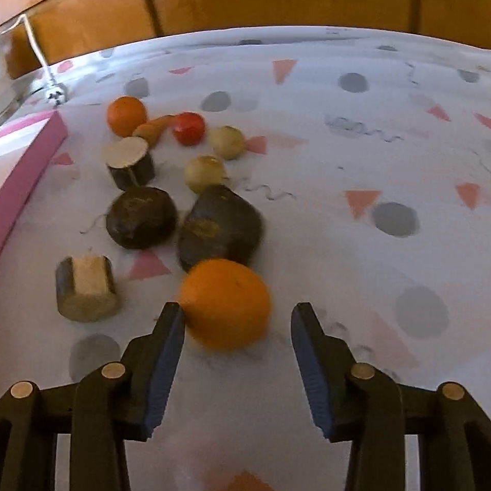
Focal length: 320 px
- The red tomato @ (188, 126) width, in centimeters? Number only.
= 2.7
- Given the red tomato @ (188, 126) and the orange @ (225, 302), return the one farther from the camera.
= red tomato
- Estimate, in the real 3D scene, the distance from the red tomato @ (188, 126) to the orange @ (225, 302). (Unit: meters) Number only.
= 0.167
